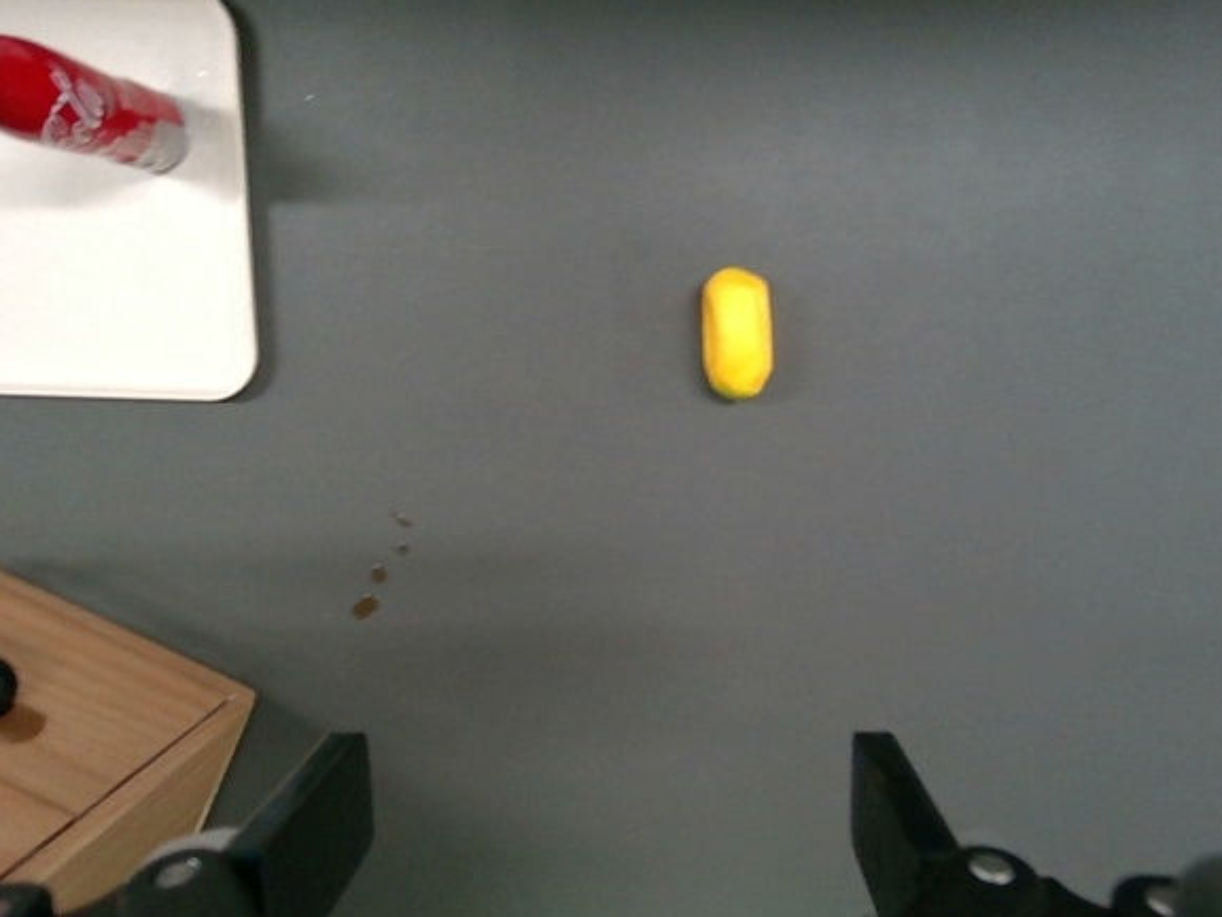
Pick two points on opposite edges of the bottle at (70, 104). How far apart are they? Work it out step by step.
Actual size ≈ 4.9 cm
Opposite edges: (54, 146), (86, 66)
Size in the image = √((86 - 54)² + (146 - 66)²) = 86 px
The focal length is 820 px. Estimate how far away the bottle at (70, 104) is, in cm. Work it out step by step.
Distance = focal length × actual size / size in the image = 820 × 4.9 / 86 = 46.7 cm
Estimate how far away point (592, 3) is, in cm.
51.9
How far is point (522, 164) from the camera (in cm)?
54.0
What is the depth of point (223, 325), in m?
0.56
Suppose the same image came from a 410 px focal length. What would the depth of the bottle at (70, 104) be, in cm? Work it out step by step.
Distance = focal length × actual size / size in the image = 410 × 4.9 / 86 = 23.4 cm
